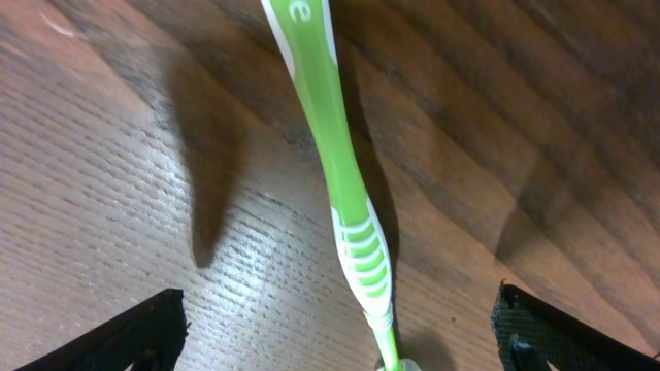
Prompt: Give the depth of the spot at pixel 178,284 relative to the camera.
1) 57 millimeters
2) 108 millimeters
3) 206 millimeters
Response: 2) 108 millimeters

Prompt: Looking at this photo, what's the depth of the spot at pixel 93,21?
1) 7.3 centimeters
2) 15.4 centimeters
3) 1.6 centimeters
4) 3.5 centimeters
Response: 1) 7.3 centimeters

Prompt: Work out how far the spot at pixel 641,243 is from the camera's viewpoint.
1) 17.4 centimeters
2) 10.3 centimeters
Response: 2) 10.3 centimeters

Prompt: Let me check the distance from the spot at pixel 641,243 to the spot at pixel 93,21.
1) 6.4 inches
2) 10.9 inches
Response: 1) 6.4 inches

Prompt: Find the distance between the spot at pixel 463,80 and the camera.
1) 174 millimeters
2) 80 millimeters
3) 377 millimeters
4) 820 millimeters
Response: 2) 80 millimeters

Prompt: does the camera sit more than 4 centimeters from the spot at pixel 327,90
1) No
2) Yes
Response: 2) Yes

